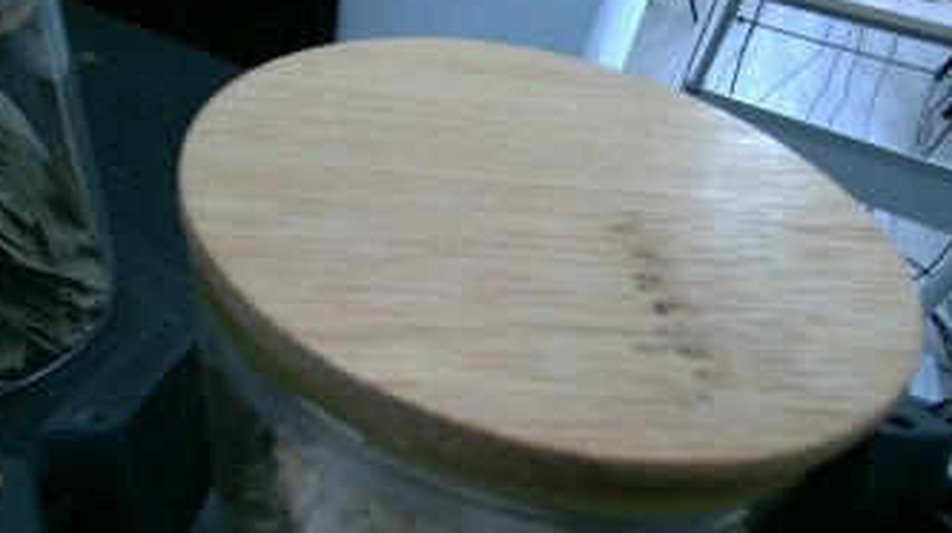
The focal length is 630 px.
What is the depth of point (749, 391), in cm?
3.9
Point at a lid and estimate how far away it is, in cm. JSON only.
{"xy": [557, 282], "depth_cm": 4.4}
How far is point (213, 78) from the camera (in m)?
0.25
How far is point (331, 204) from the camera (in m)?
0.05
